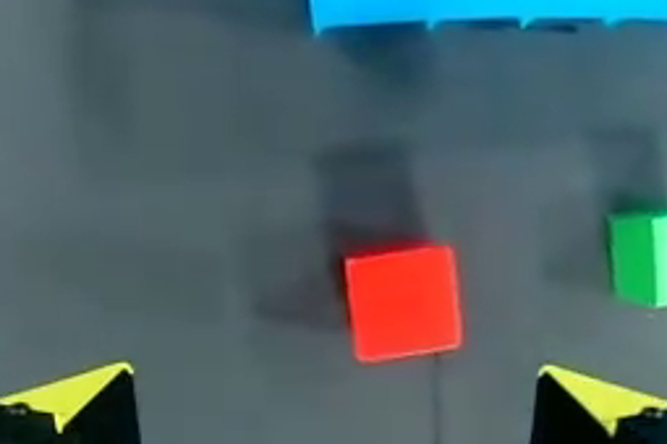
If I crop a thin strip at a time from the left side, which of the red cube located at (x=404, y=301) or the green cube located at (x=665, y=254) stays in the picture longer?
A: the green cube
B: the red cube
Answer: A: the green cube
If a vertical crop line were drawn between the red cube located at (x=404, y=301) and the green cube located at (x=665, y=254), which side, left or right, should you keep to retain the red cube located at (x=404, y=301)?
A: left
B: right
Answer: A: left
